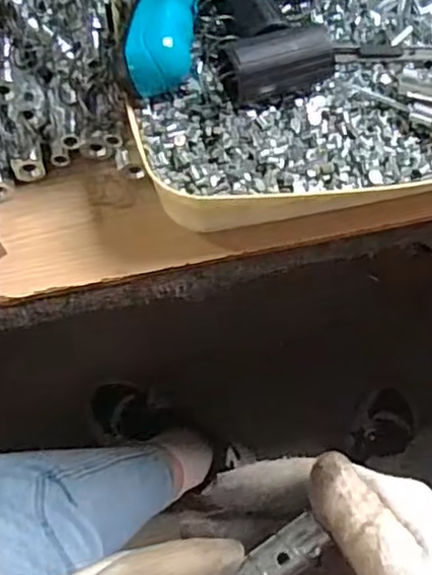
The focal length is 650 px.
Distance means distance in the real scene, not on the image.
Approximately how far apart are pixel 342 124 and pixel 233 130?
65 mm

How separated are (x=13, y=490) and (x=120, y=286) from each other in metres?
0.213

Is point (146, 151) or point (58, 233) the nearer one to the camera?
point (146, 151)

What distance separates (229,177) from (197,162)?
0.068ft

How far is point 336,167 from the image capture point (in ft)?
1.189

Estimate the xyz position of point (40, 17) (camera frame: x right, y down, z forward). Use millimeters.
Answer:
(-106, -166, 412)

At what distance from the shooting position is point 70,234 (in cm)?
41.4

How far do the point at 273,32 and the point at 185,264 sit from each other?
14.4cm

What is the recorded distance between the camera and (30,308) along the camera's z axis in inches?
15.87

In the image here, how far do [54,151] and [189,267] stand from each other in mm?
115

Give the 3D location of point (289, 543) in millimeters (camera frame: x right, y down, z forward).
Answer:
(31, 105, 272)

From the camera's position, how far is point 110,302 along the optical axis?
405 millimetres

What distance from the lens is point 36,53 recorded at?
40.7 cm

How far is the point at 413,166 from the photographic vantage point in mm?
362

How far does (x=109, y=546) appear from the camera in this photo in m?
0.575

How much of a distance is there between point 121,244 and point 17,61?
0.125 m

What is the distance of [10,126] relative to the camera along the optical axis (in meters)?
0.418

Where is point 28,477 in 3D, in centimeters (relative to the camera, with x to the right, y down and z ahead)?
(-14.1, 14.6, 54.3)

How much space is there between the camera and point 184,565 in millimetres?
255
